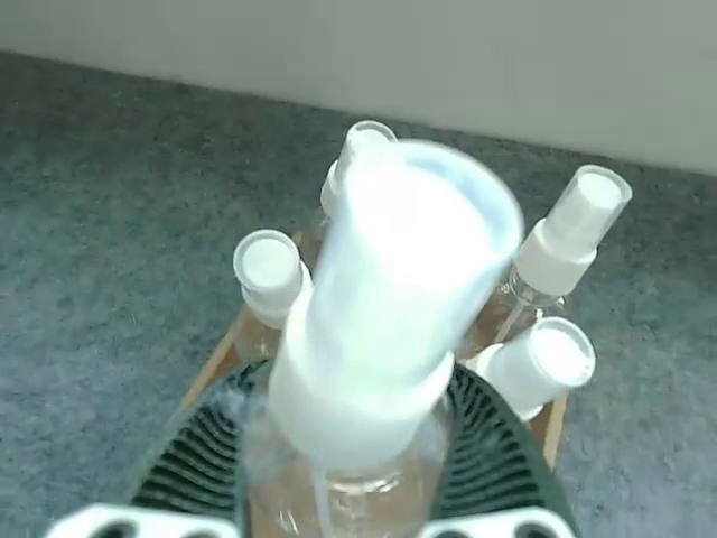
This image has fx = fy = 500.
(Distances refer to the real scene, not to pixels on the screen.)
As the crow flies, point column 151, row 350 to point column 476, row 383 is 22 centimeters.
The offset in depth of point column 667, row 512 relative to point column 476, row 383 is 13 centimeters.
Point column 36, row 417 appears at a camera distance of 25 centimeters.
With point column 484, row 391 set to zero depth, point column 676, row 386 sits at 17 centimeters.
The distance between the camera and point column 593, row 447 comes out to 25 centimeters.
